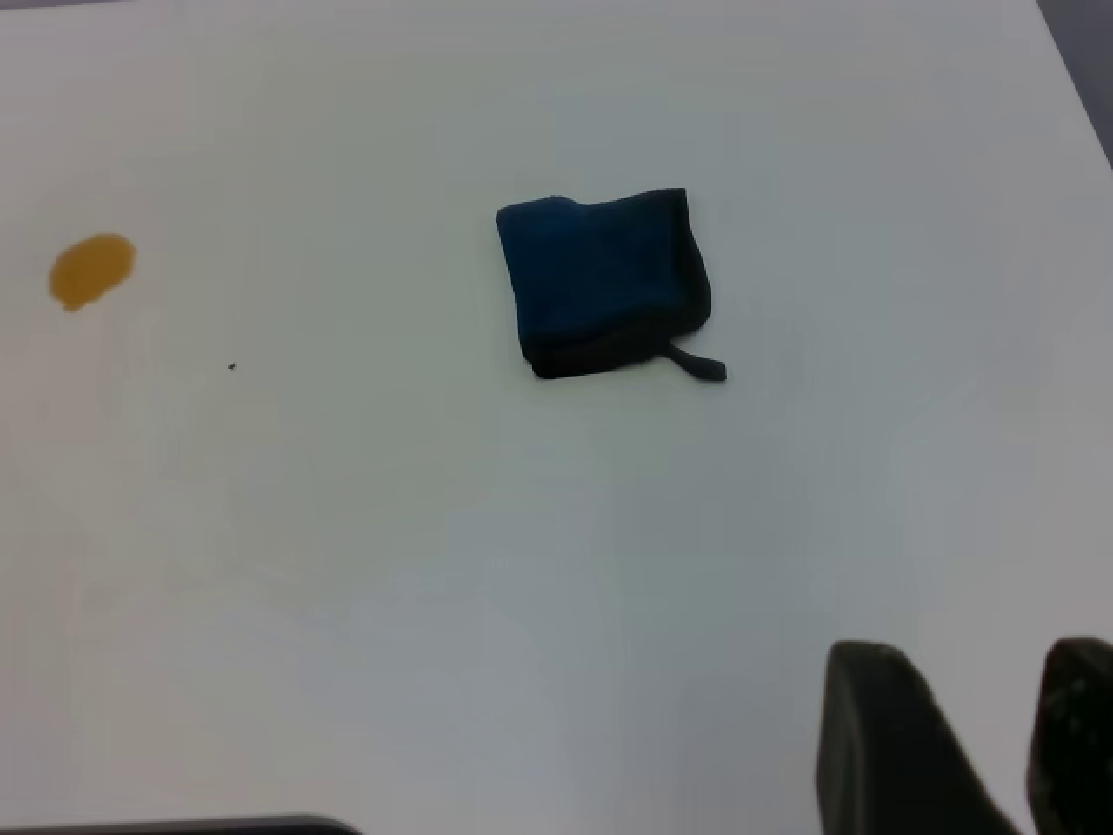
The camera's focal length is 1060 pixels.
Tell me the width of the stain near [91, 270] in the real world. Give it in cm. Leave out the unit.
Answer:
5.4
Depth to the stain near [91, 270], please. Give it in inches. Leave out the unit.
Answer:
24.6
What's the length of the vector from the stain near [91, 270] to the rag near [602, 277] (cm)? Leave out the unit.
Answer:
30.0
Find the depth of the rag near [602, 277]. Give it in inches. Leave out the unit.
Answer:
23.1
